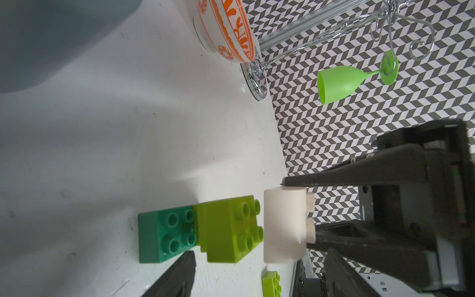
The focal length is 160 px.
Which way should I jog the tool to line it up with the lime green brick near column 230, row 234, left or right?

left

